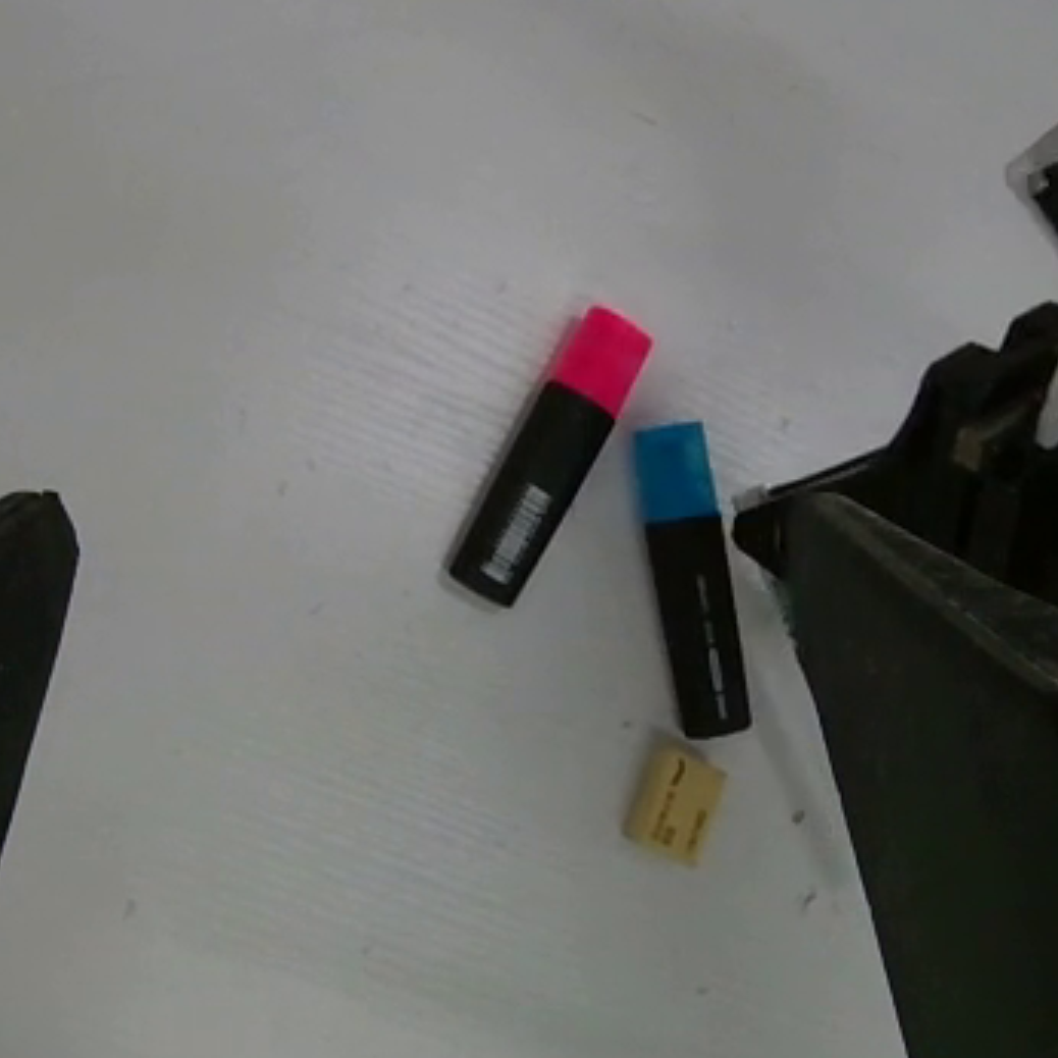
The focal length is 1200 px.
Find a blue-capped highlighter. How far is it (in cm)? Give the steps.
Position in the image: (671, 454)
Edges: (666, 425), (718, 735)
Size in pixels = sqrt((718 - 666)**2 + (735 - 425)**2) = 314 px
Real size ~ 10.3 cm
Distance from the camera = focal length * real size / size in pixels = 1200 * 10.3 / 314 = 39.4 cm
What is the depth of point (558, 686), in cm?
38.9
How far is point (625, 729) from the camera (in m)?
0.393
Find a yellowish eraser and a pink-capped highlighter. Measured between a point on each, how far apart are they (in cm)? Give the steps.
Yellowish eraser: pixel (680, 796), depth ~ 38.2 cm
Pink-capped highlighter: pixel (576, 408), depth ~ 39.4 cm
Difference across the image ~ 12.8 cm
Depth difference = 39.4 - 38.2 = 1.2 cm
Total distance = sqrt(difference across the image**2 + depth difference**2) = sqrt(12.8**2 + 1.2**2) = 12.9 cm
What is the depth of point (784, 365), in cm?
43.8
